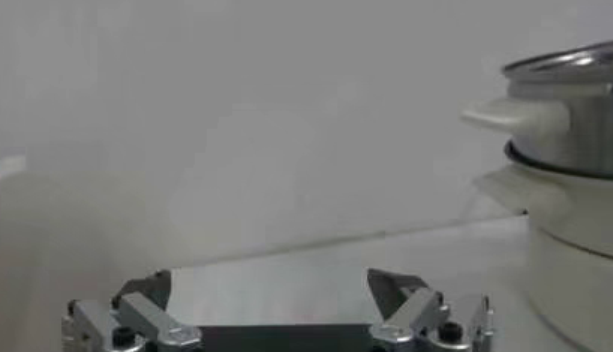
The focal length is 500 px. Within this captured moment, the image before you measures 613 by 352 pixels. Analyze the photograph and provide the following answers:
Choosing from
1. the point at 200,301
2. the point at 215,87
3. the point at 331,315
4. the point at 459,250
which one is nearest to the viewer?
the point at 331,315

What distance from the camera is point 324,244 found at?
715 millimetres

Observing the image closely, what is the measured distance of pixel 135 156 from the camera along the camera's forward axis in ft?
2.241

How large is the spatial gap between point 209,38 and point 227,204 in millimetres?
233

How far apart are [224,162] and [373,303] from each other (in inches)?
11.47

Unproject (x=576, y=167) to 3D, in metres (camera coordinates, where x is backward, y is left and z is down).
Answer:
(-0.364, -0.183, -0.006)

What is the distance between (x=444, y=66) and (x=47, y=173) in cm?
57.6

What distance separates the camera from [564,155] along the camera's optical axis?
0.370 meters

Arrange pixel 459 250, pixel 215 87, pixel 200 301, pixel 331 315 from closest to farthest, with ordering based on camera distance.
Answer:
pixel 331 315 → pixel 200 301 → pixel 459 250 → pixel 215 87

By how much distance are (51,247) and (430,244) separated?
1.777 ft

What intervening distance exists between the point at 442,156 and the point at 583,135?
35.0 cm

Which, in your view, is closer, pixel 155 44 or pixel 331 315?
pixel 331 315

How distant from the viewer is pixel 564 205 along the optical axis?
375 mm

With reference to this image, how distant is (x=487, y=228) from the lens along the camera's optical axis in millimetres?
681

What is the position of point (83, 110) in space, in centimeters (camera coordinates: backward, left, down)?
(-66.7, 31.8, -9.4)

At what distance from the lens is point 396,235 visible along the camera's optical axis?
700 mm

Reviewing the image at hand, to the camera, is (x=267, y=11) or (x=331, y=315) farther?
(x=267, y=11)

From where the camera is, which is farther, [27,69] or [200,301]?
[27,69]

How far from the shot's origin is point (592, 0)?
66.7 centimetres

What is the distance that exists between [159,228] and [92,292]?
0.498ft

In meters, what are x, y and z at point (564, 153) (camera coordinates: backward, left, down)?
(-0.369, -0.177, -0.016)

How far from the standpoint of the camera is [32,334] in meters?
0.731

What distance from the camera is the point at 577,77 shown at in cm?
34.4
